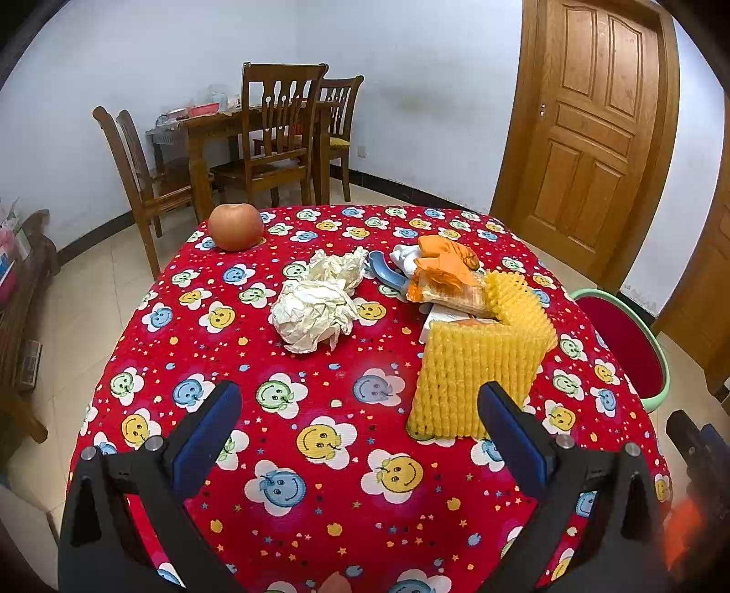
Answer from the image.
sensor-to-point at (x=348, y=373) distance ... 21 cm
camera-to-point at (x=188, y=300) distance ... 26 cm
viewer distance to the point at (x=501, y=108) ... 118 cm
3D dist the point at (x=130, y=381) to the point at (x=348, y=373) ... 20 cm
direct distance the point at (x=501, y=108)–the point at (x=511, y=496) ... 177 cm
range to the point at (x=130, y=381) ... 18 cm
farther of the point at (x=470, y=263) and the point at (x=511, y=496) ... the point at (x=470, y=263)
